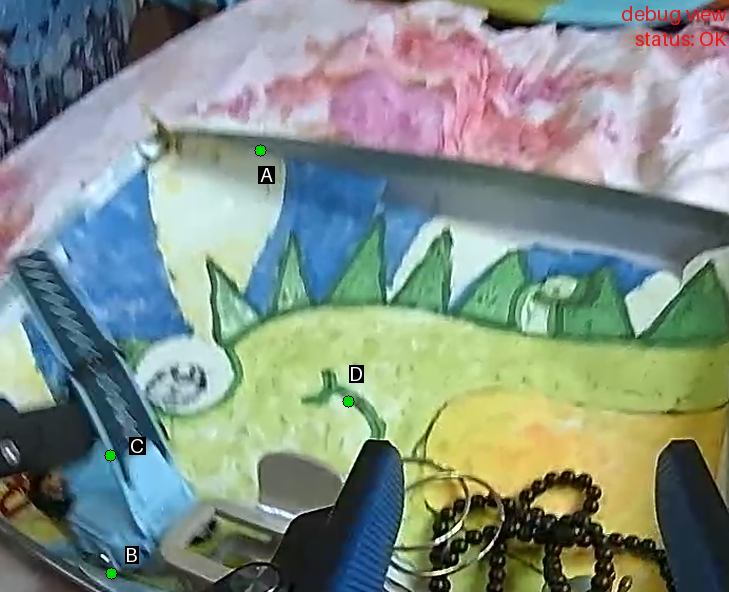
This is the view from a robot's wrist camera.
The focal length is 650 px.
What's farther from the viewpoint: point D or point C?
That's point D.
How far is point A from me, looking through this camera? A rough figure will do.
38 cm or so.
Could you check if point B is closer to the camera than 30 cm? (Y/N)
Y
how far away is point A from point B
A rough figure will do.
I'd say 26 cm.
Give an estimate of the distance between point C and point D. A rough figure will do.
roughly 11 cm
